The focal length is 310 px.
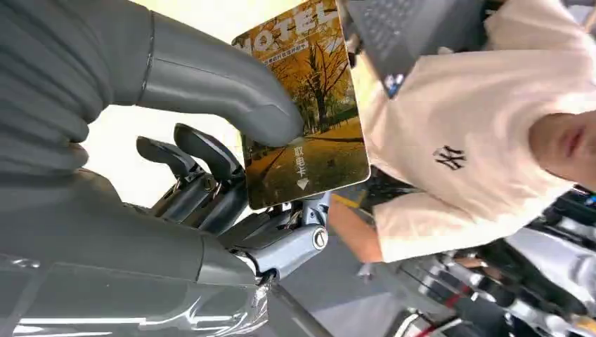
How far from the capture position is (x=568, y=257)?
4.683ft

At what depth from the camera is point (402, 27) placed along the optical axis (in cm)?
47.1

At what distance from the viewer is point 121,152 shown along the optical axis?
0.299 meters

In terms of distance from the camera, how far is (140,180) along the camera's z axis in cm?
32.9

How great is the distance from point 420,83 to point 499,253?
142.4 centimetres

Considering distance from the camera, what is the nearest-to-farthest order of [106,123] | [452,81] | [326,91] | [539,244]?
[326,91]
[106,123]
[452,81]
[539,244]

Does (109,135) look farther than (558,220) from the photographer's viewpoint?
No

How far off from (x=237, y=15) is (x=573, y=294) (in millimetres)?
1771

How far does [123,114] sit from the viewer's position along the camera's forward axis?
283 mm

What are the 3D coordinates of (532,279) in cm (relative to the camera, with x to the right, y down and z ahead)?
(113.2, 52.5, 145.6)

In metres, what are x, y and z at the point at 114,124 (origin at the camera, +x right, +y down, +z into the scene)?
(-0.172, -0.043, 0.281)

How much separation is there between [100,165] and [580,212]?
2.158 metres

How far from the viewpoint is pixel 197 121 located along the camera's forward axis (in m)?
0.341

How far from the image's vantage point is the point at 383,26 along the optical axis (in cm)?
43.9

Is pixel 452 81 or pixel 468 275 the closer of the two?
pixel 452 81

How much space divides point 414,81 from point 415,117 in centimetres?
6.9

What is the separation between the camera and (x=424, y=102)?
58.2cm

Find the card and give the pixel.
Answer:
(307,119)
